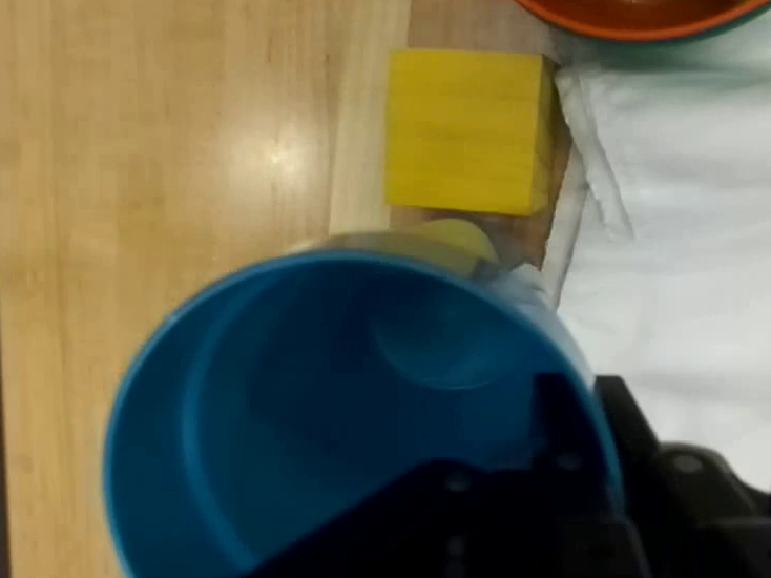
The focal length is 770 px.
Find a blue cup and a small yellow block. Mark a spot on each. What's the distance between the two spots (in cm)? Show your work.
Blue cup: at (331, 390), depth ≈ 22.1 cm
Small yellow block: at (463, 133), depth ≈ 25.0 cm
Difference across the image ≈ 9.0 cm
Depth difference = 25.0 - 22.1 = 2.9 cm
Total distance = √(difference across the image² + depth difference²) = √(9.0² + 2.9²) = 9.5 cm
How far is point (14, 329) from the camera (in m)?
0.386
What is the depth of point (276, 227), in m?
0.331
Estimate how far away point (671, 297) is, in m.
0.291
